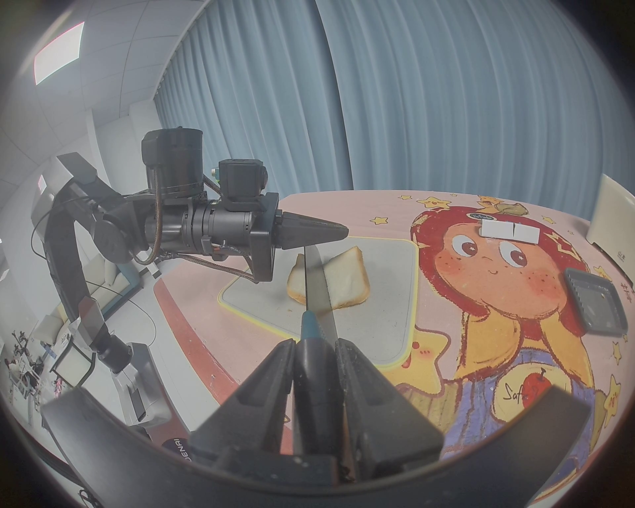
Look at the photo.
(1) From the camera, how far is point (426, 304)? Tell me briefly.
Solution: The camera is 0.154 m from point (426, 304).
(2) Point (202, 244) — depth? Tell me briefly.
Solution: Roughly 0.134 m from the viewpoint.
(3) Next, the distance between point (327, 236) and the grey board located at (391, 291). Tell me briefly.
Solution: They're about 0.091 m apart.
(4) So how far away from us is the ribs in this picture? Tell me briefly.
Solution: I don't see any ribs in this image.
